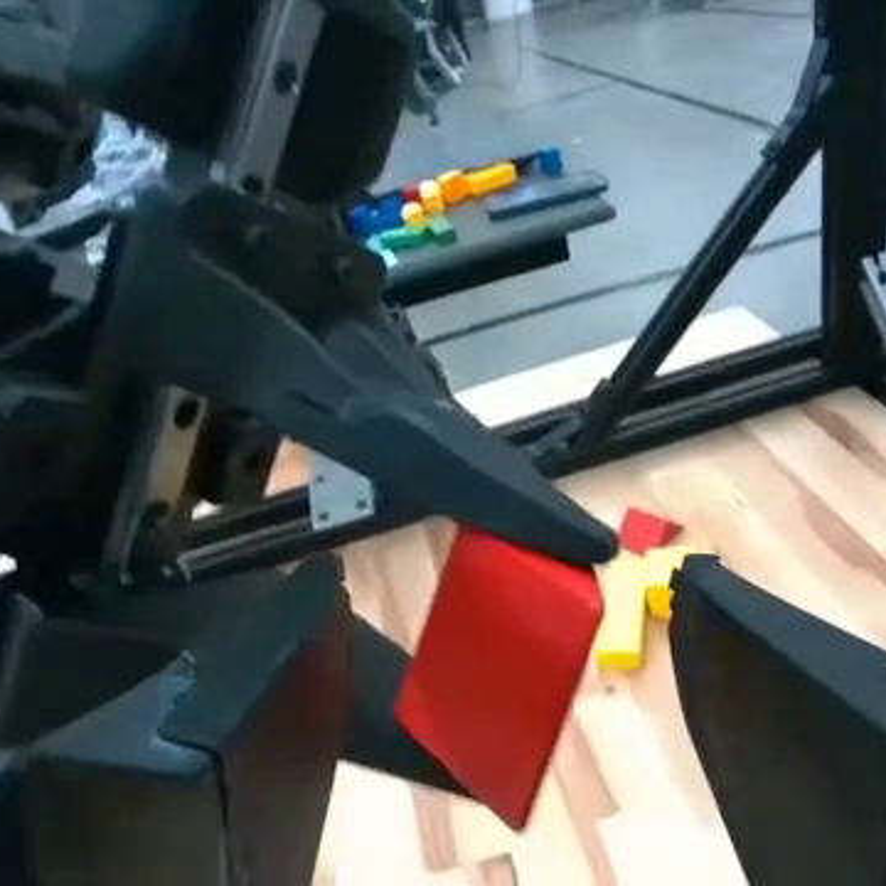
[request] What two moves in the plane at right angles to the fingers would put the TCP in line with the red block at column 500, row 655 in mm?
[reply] Left by 2 millimeters / down by 4 millimeters.
